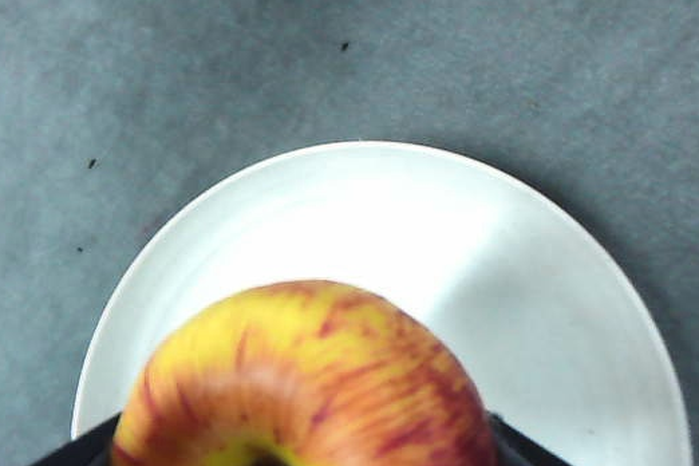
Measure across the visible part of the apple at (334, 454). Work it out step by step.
Real size ≈ 6.5 cm
Edge pixels: (111, 454), (496, 454)
Apparent size = 496 − 111 = 385 px
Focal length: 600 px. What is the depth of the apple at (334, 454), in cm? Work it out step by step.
Depth = focal length × real size / apparent size = 600 × 6.5 / 385 = 10.1 cm
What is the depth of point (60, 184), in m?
0.275
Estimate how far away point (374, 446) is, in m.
0.089
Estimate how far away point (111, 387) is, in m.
0.235
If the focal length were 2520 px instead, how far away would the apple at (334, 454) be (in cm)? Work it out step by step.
Depth = focal length × real size / apparent size = 2520 × 6.5 / 385 = 42.5 cm
